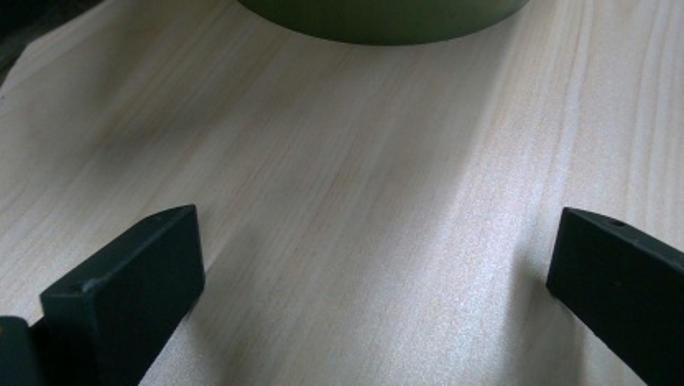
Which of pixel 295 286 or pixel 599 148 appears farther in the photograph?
pixel 599 148

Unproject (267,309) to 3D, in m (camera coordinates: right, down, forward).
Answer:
(-0.020, 0.031, 0.095)

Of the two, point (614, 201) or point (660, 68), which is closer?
point (614, 201)

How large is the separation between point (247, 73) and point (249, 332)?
0.091 metres

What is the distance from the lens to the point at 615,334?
2.71 inches

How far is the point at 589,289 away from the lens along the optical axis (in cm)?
7.5

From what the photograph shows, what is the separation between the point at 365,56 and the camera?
0.450ft

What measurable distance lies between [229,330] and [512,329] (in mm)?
74

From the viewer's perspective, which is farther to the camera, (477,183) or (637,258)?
(477,183)

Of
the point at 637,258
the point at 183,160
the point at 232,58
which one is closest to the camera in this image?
the point at 637,258

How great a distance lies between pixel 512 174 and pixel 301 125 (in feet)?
0.233

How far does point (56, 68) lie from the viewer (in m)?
0.133

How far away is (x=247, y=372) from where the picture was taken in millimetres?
88

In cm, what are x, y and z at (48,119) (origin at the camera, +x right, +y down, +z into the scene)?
(-10.1, -2.6, 12.3)

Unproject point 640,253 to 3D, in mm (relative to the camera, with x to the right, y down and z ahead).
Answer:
(53, 11, 63)

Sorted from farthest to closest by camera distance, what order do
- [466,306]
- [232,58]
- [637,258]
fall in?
[232,58] > [466,306] > [637,258]

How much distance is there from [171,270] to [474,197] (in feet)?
0.281

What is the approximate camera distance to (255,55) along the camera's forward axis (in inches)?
5.39

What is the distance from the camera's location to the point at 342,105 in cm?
12.6

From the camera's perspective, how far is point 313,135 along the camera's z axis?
120 millimetres

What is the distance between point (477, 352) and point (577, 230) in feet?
0.128

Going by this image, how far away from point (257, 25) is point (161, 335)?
0.122m

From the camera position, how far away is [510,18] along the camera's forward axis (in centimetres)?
14.8
